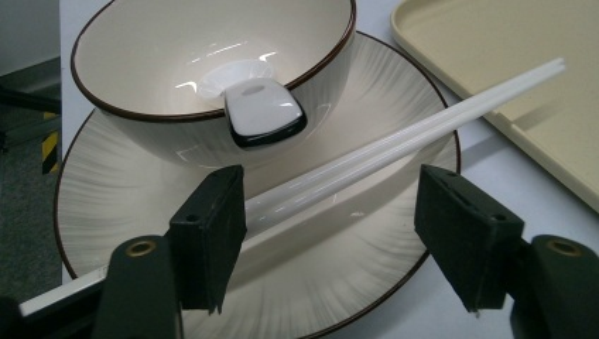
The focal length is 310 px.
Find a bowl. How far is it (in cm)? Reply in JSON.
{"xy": [154, 45], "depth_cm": 15.0}
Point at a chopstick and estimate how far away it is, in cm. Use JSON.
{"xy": [273, 206], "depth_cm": 9.3}
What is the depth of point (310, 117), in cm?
11.3
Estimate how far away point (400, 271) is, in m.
0.105
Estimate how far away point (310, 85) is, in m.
0.100
